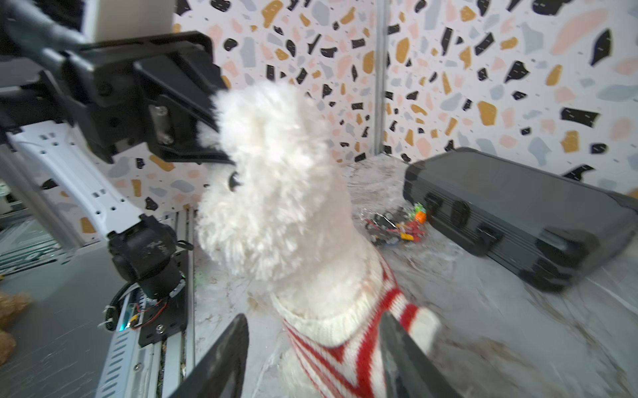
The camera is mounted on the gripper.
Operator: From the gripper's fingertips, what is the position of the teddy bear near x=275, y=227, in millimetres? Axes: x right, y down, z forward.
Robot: (-19, -35, 26)
